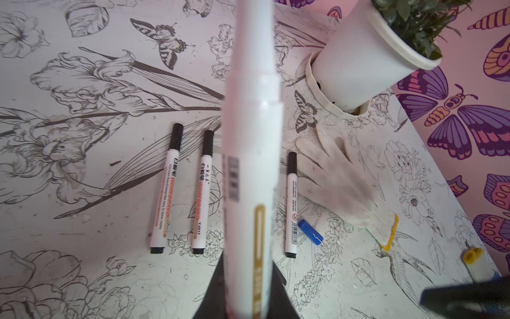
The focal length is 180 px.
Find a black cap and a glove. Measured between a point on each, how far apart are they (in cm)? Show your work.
Black cap: at (176, 137), depth ≈ 21.7 cm
Glove: at (337, 186), depth ≈ 29.3 cm
Gap in the image plane ≈ 24.4 cm
Depth gap = 29.3 - 21.7 = 7.6 cm
Distance = √(gap in the image plane² + depth gap²) = √(24.4² + 7.6²) = 25.6 cm
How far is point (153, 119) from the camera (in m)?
0.23
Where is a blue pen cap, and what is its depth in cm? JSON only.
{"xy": [305, 227], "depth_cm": 24.3}
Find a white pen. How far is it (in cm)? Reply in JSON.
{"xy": [206, 163], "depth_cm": 21.9}
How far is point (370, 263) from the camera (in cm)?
27.3
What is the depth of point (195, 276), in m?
0.19
